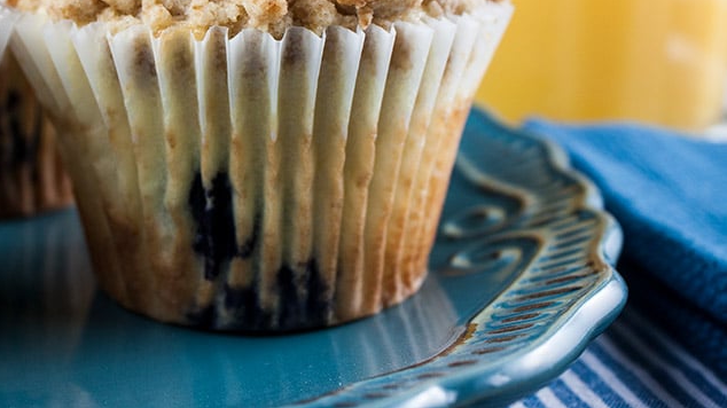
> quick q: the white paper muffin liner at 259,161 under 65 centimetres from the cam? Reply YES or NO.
YES.
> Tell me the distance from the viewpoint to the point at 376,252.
Maybe 28.9 centimetres.
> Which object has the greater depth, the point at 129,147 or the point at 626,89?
The point at 626,89 is more distant.
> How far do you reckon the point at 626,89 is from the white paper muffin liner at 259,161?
Best guess: 16.1 centimetres.
